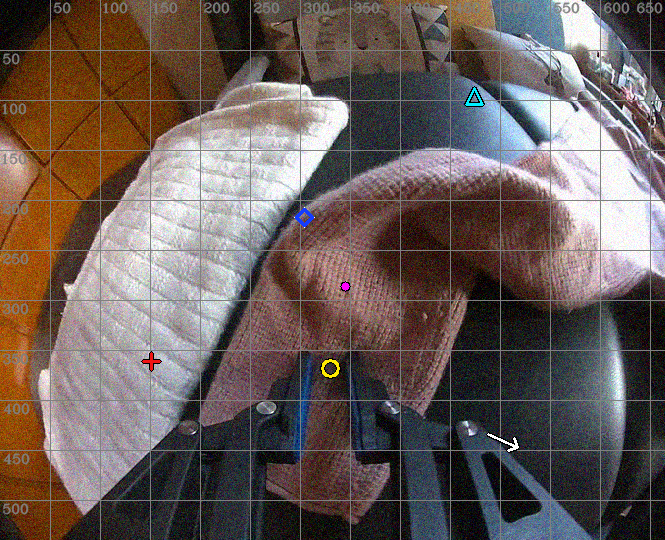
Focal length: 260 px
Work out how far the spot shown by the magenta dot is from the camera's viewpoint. The spot shown by the magenta dot lies at roughly 12.5 centimetres from the camera.
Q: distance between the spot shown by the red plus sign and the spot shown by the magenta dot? The distance separating the spot shown by the red plus sign and the spot shown by the magenta dot is roughly 13.3 centimetres.
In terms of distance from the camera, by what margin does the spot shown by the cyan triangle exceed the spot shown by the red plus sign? The camera's distance to the spot shown by the cyan triangle is greater than its distance to the spot shown by the red plus sign by 5.8 centimetres.
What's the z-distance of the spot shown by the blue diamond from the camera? The spot shown by the blue diamond sits 12.5 centimetres from the camera.
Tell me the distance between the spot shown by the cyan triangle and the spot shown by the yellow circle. The vector from the spot shown by the cyan triangle to the spot shown by the yellow circle has a length of 31.4 centimetres.
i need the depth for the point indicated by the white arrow From the lens, the point indicated by the white arrow is about 8.6 centimetres away.
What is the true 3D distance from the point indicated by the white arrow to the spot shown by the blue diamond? The straight-line distance between the point indicated by the white arrow and the spot shown by the blue diamond is 16.9 centimetres.
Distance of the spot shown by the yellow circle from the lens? The z-distance from the camera to the spot shown by the yellow circle is 11.6 centimetres.
